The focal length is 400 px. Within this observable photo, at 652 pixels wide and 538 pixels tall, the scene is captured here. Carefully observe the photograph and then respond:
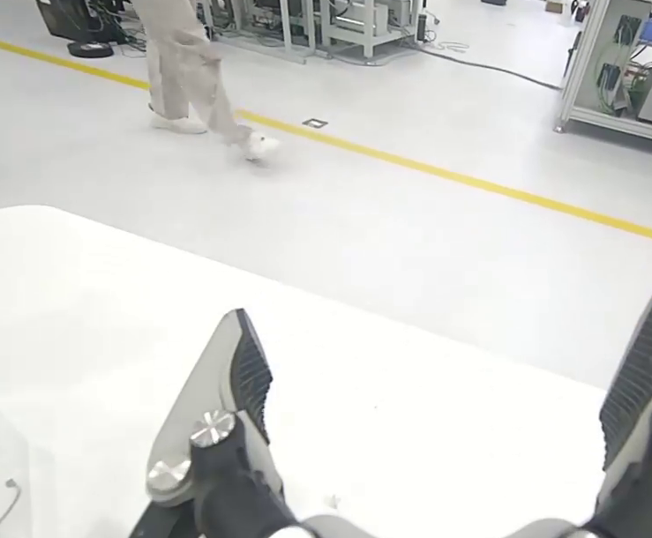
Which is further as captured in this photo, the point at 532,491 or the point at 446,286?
the point at 446,286

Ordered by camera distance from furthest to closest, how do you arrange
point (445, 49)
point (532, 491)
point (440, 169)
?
point (445, 49)
point (440, 169)
point (532, 491)

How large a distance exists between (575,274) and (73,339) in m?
1.630

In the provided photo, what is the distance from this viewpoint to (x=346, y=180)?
2107mm

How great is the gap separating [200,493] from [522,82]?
4303 millimetres

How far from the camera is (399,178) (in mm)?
2113

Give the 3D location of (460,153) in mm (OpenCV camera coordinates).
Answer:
(837, -720, 2339)

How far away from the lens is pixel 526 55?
13.263 ft

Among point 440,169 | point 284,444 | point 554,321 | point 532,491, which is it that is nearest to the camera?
point 532,491

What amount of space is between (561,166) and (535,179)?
310 mm

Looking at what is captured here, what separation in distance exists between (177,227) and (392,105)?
1.850 m

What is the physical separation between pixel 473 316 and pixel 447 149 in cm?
139.7

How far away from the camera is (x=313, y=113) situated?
2.770m

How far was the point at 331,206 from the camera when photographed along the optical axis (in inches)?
75.72

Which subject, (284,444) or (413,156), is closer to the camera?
(284,444)

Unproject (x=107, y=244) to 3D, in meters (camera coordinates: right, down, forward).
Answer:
(-0.239, -0.027, 0.557)

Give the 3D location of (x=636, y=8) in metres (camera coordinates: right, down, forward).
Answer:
(1.912, -1.650, 2.062)

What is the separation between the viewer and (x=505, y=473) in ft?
0.937

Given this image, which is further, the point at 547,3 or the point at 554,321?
the point at 547,3

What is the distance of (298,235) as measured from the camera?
1772mm

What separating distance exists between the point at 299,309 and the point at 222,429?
0.370 metres

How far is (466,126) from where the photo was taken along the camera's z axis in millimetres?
2649

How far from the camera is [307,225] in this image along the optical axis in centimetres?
182.3
